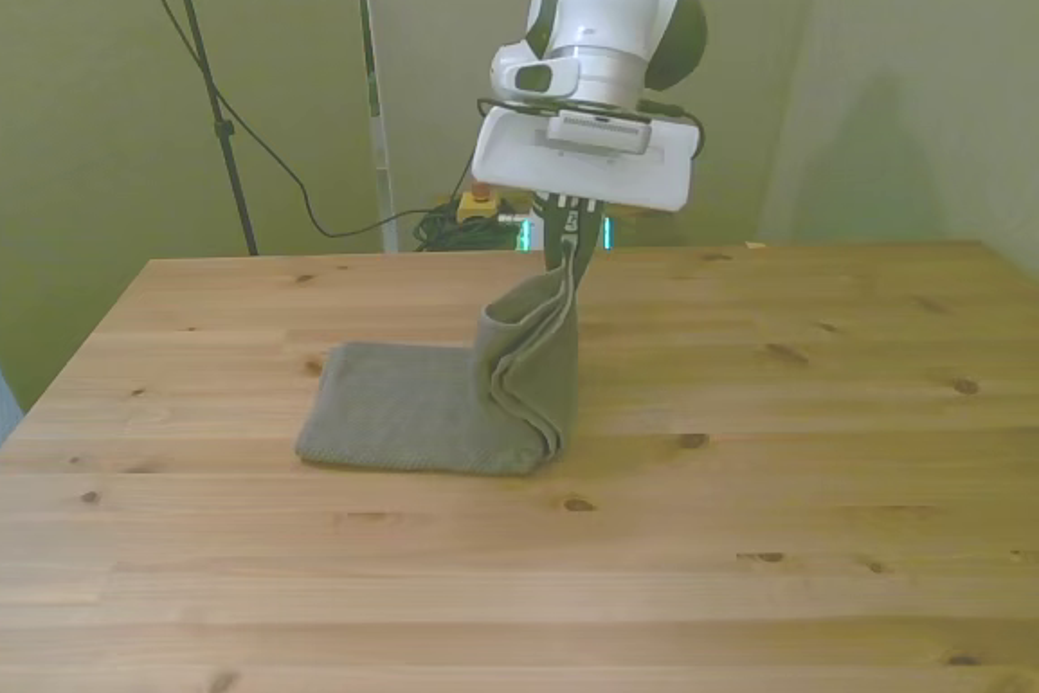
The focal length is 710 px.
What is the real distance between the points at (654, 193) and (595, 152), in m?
0.066
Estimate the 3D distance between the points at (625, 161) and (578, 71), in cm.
9.1
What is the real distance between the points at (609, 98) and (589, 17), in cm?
7.3
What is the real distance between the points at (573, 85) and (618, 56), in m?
0.044
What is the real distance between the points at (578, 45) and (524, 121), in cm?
7.8
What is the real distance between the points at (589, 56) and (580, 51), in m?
0.010
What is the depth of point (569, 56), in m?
0.620
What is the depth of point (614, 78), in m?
0.605
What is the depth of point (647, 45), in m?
0.615
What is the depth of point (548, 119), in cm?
63.1
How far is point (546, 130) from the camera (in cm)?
63.8
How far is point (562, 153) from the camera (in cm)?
63.9
